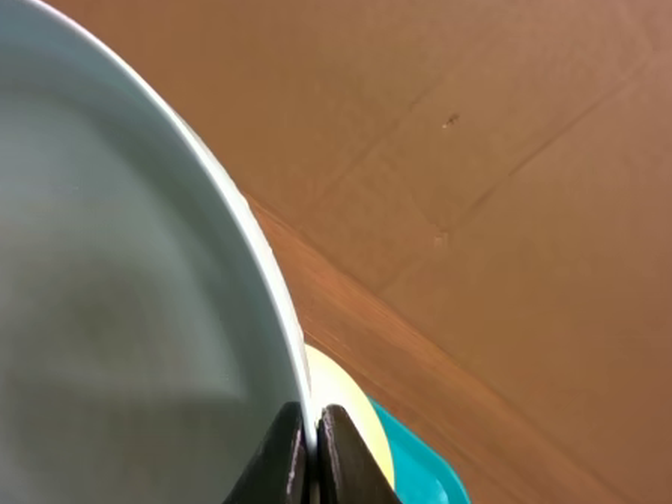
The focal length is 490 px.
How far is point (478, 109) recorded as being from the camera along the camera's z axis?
21.38 inches

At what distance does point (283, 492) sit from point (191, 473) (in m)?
0.06

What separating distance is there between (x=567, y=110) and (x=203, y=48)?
40.8 centimetres

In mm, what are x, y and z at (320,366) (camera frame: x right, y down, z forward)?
(-15, 109, 464)

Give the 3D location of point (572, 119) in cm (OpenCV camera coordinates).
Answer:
(25.3, -14.2, 53.6)

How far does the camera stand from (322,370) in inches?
18.21

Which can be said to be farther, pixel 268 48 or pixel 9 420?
pixel 268 48

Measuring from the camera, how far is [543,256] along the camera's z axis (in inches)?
24.28

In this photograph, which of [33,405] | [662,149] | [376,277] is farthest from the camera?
[376,277]

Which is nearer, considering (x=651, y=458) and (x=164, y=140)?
(x=164, y=140)

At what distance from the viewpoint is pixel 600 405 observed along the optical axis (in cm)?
71.5

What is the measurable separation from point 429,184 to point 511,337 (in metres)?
0.25

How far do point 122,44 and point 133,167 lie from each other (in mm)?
558

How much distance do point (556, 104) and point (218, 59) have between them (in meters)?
0.38

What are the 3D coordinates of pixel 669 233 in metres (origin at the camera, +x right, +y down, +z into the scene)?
(0.386, -0.021, 0.580)

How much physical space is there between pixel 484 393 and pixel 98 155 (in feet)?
2.29

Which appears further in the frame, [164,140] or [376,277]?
[376,277]

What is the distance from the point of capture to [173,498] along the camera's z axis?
11.3cm

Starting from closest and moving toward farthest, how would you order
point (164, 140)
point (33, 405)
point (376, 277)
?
point (164, 140)
point (33, 405)
point (376, 277)

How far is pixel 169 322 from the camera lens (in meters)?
0.10

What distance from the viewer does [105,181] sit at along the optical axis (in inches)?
4.02

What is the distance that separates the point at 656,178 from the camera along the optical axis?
21.77 inches

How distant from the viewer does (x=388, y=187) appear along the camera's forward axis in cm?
60.1
